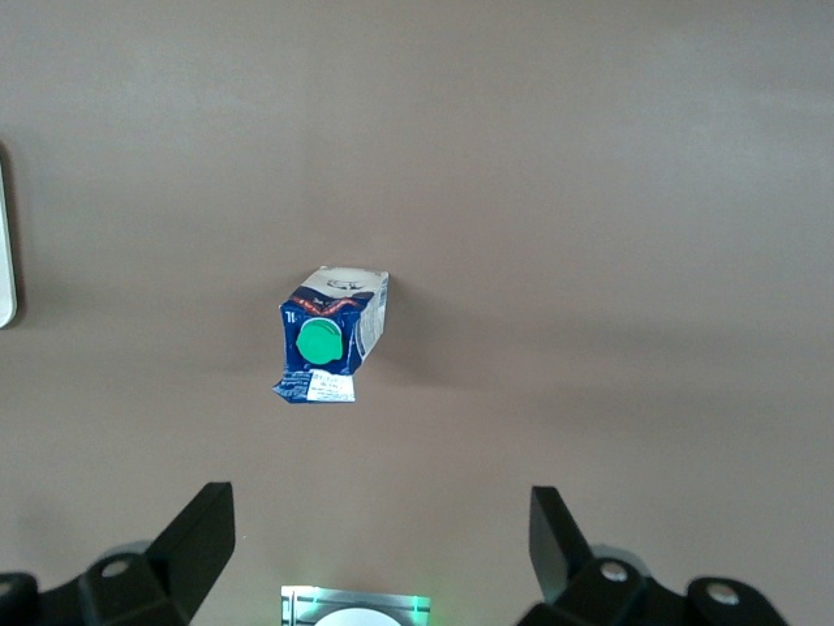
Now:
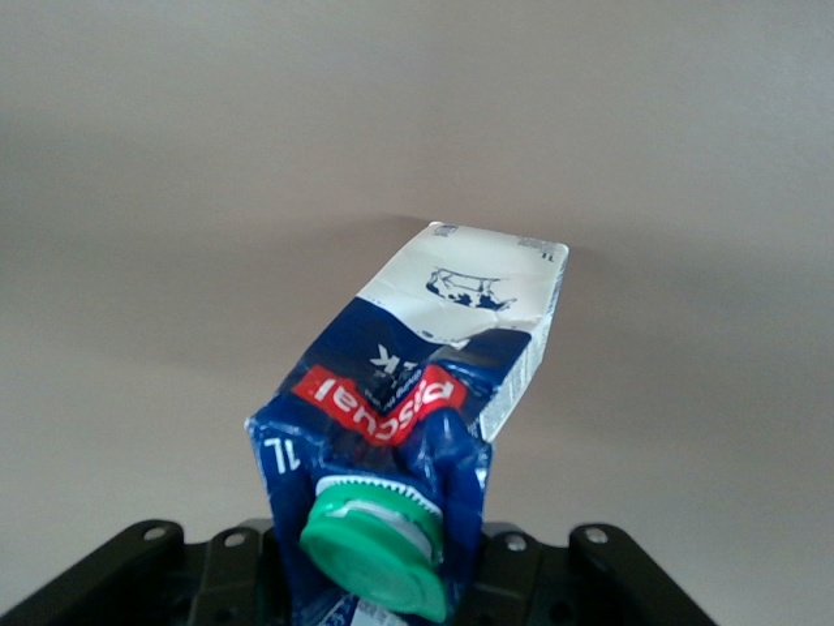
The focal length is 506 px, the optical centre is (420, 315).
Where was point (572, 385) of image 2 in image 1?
[420, 336]
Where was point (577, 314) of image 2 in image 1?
[412, 289]
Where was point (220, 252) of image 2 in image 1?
[194, 275]
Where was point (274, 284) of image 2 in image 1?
[227, 292]
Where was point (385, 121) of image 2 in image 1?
[280, 189]
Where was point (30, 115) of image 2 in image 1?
[83, 208]
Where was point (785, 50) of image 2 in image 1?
[486, 128]
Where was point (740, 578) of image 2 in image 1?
[573, 470]
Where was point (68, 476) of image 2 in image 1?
[100, 446]
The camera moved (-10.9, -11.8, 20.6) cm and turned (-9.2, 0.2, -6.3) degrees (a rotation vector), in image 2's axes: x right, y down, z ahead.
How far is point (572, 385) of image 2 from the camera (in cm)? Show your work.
In image 1: (420, 336)
Lens distortion: small
With the camera's turn undone = (420, 336) rotated by (9.2, -0.2, 6.3) degrees = (420, 254)
Disparity in x = 420 - 572 = -152 px
Pixels from centre = 420 - 420 = 0 px
Depth = (focal length * move right - pixels from centre * move ahead) / disparity = (506 * (-10.9) - 0 * 20.6) / (-152) = (-5515.4 - 0) / (-152) = -5515.4 / (-152) = 36.3 cm
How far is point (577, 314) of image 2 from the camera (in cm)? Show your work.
In image 1: (412, 289)
Lens distortion: small
With the camera's turn undone = (412, 289) rotated by (9.2, -0.2, 6.3) degrees = (418, 205)
Disparity in x = 418 - 577 = -159 px
Pixels from centre = 418 - 420 = -2 px
Depth = (focal length * move right - pixels from centre * move ahead) / disparity = (506 * (-10.9) - (-2) * 20.6) / (-159) = (-5515.4 - (-41.2)) / (-159) = -5474.2 / (-159) = 34.4 cm
